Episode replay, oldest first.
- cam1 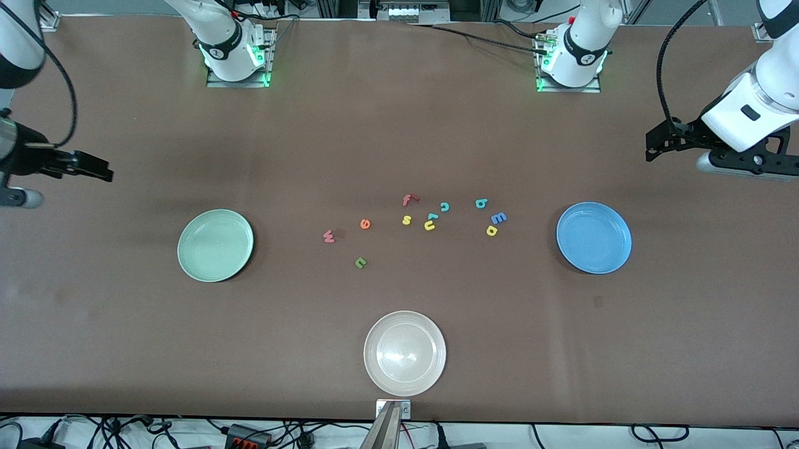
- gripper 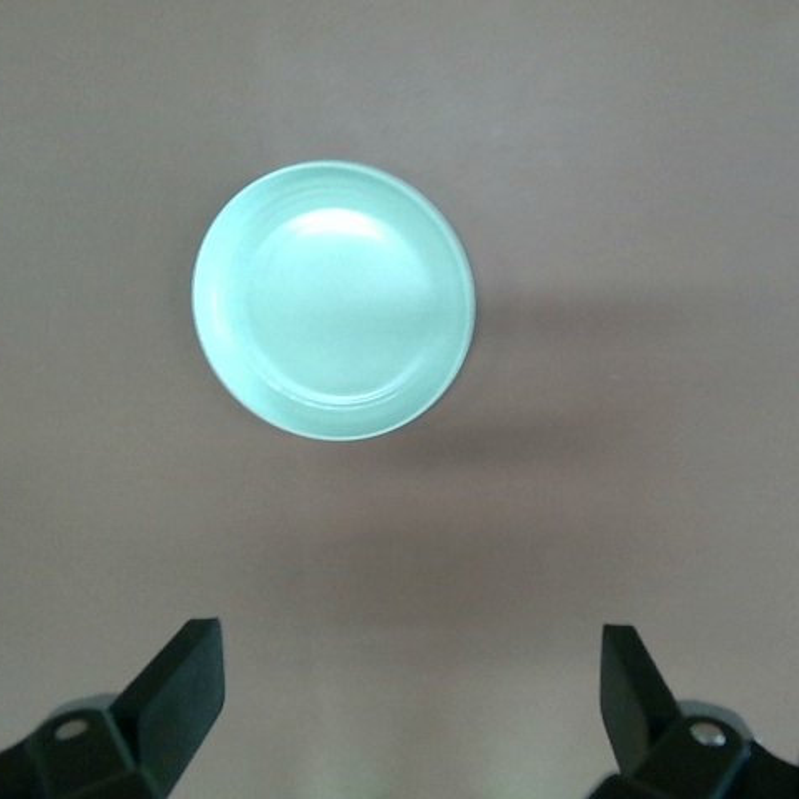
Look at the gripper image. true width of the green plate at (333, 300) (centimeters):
20
